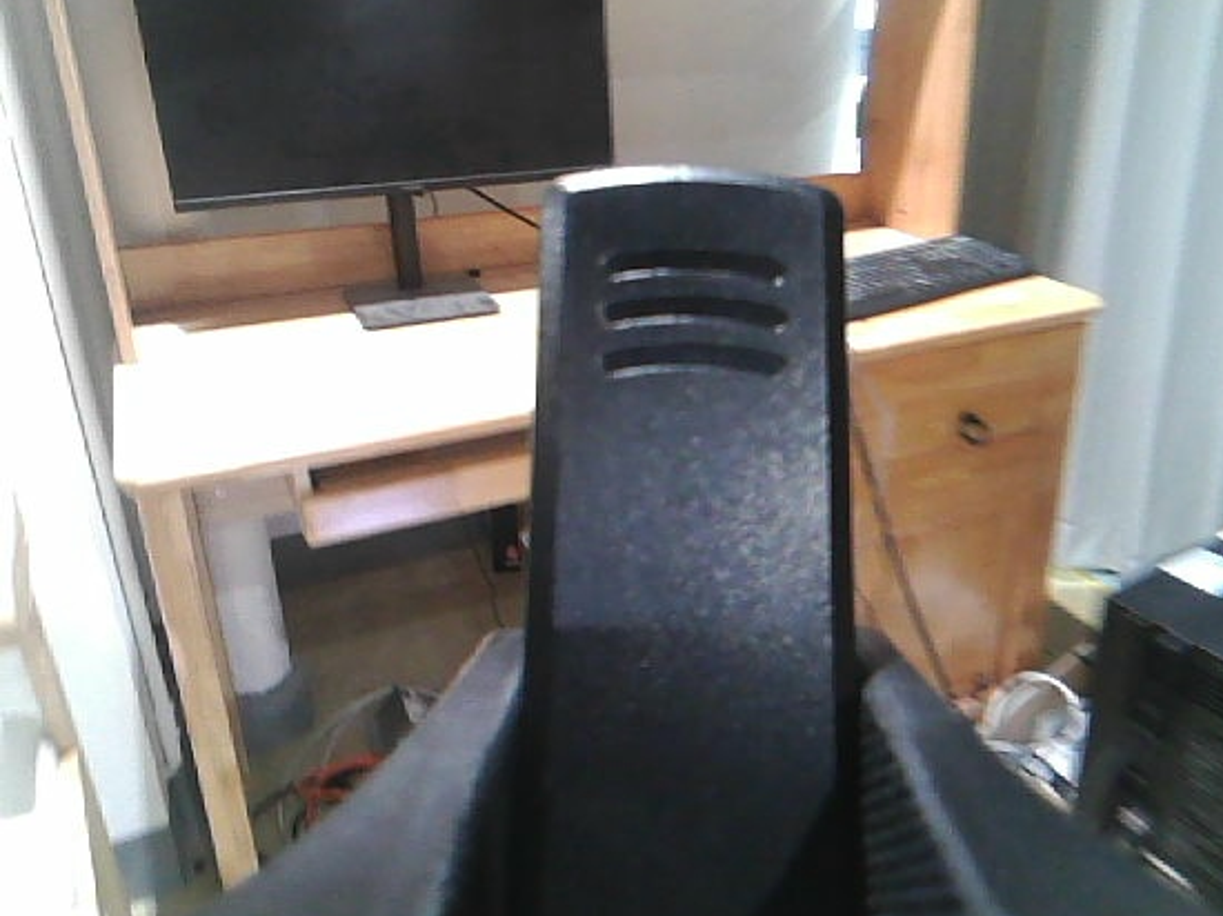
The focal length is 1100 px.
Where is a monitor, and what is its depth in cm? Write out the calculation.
Location: (368, 67)
Edges: (156, 117), (610, 117)
Size in pixels = 610 - 156 = 454 px
True size: about 51.6 cm
Distance from the camera = focal length * true size / size in pixels = 1100 * 51.6 / 454 = 125.0 cm
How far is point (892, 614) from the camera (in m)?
1.480
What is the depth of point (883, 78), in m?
1.712
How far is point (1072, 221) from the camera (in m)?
1.961
